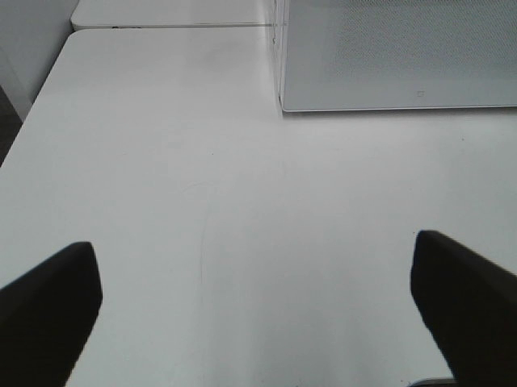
Operator: Sideways, where's the microwave at (388, 57) compared to the fingertips in inches?
Robot: I'd say 6.4 in right.
Operator: What's the approach distance from the fingertips to the microwave at (388, 57) in inches?
Robot: 15.6 in more.
Operator: In the gripper frame, how far must I translate up or down so I'm aligned with the microwave at (388, 57) in inches?
Robot: Jog 1.4 in up.
